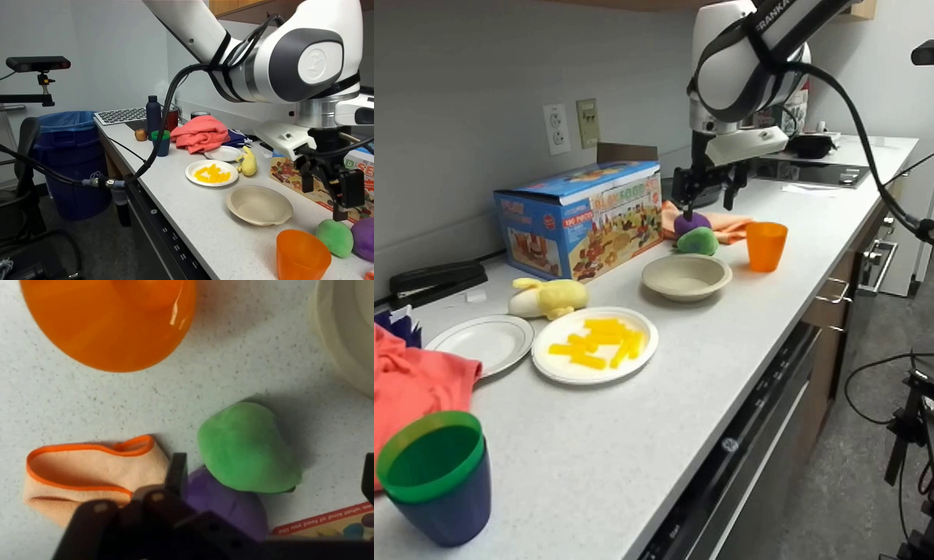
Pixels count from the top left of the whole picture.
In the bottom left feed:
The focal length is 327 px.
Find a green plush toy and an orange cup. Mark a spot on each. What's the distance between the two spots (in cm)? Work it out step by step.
Green plush toy: pixel (249, 447), depth ~ 21.4 cm
Orange cup: pixel (108, 316), depth ~ 19.9 cm
Gap in the image plane ~ 11.9 cm
Depth gap = 21.4 - 19.9 = 1.5 cm
Total distance = sqrt(gap in the image plane**2 + depth gap**2) = sqrt(11.9**2 + 1.5**2) = 12.0 cm
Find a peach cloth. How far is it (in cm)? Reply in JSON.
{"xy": [97, 470], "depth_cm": 28.9}
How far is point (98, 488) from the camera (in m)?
0.288
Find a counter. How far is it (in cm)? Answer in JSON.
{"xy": [3, 410], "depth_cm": 26.9}
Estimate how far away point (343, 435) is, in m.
0.261
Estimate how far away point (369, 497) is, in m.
0.153
